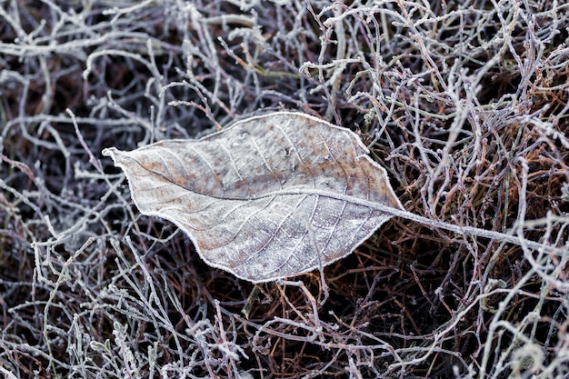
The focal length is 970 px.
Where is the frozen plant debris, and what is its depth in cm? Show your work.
Location: (264, 194)
Endpoints: (103, 153), (400, 204)
Size in pixels = √((400 − 103)² + (204 − 153)²) = 301 px
True size ≈ 7.5 cm
Depth = focal length × true size ÷ size in pixels = 970 × 7.5 ÷ 301 = 24.2 cm
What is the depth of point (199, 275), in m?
0.266
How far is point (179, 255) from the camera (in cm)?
26.8
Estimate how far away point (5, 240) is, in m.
0.286
